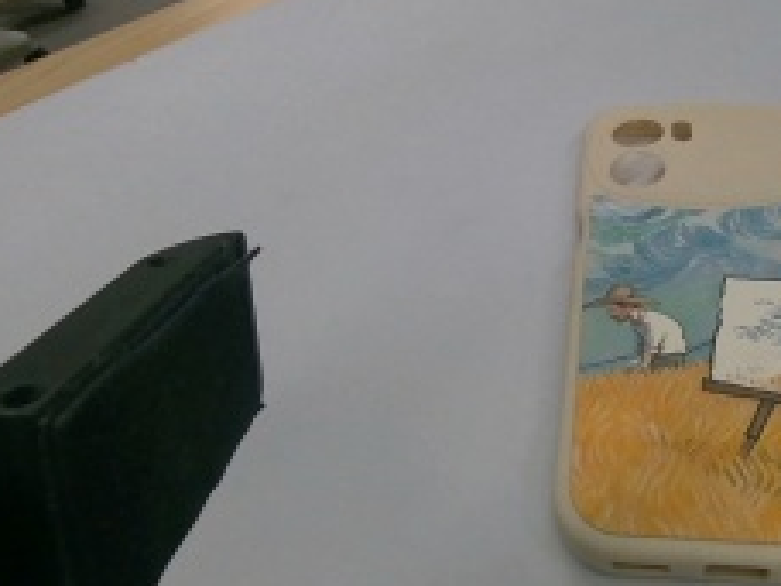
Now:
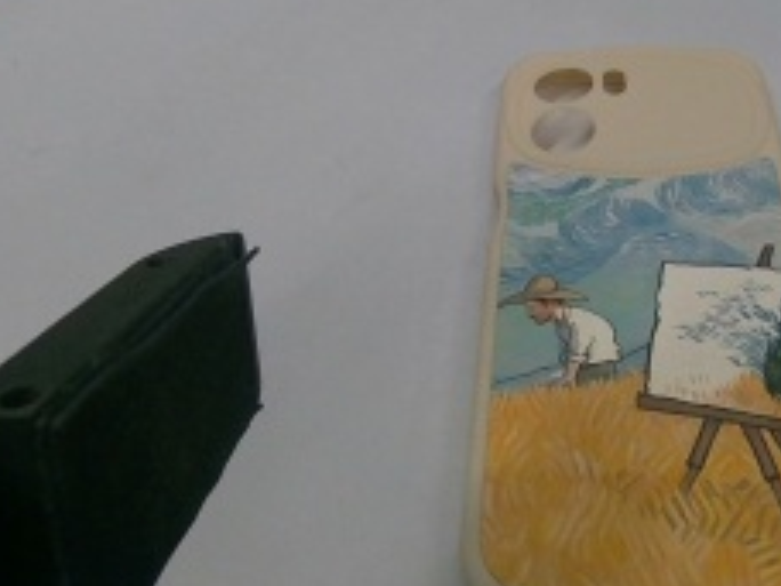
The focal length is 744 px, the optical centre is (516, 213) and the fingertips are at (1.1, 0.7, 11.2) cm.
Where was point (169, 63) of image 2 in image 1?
[288, 116]
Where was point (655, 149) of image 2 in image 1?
[718, 185]
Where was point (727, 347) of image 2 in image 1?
out of view
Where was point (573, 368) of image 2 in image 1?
[648, 357]
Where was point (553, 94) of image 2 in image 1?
[628, 140]
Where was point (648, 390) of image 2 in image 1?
[712, 377]
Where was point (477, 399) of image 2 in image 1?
[566, 380]
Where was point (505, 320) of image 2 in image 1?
[589, 319]
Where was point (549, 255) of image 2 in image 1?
[627, 268]
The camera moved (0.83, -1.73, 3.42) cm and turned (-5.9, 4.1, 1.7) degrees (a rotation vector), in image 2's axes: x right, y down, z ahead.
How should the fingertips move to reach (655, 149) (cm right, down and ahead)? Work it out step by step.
In image 1: (718, 185)
Lens distortion: small
Corrected for the turn = (718, 185) rotated by (5.9, -4.1, -1.7) degrees = (661, 104)
Shift in y = 104 − 149 = -45 px
Pixels from centre = 104 − 213 = -109 px
Depth = (focal length × move down − pixels from centre × move ahead) / shift = (744 × (-1.73) − (-109) × 3.42) / (-45) = (-1287.12 − (-372.78)) / (-45) = -914.34 / (-45) = 20.3 cm
Right of the camera = (x − centre x) × depth / focal length = (655 − 516) × 20.3 / 744 = 3.8 cm
Down from the camera = (y − centre y) × depth / focal length = (149 − 213) × 20.3 / 744 = -1.7 cm
Offset = (right, down, depth) − fingertips = (3.8, -1.7, 20.3) − (1.1, 0.7, 11.2) = (2.7, -2.4, 9.1) cm
Between the fingers? no
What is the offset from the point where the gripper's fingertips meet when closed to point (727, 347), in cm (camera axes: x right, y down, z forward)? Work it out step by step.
In image 1: out of view, so can't triangulate
Depth ≈ 16.3 cm
Right of the camera = (x − centre x) × depth / focal length = (727 − 516) × 16.3 / 744 = 4.6 cm
Down from the camera = (y − centre y) × depth / focal length = (347 − 213) × 16.3 / 744 = 2.9 cm
Offset = (right, down, depth) − fingertips = (4.6, 2.9, 16.3) − (1.1, 0.7, 11.2) = (3.5, 2.2, 5.1) cm
Between the fingers? no
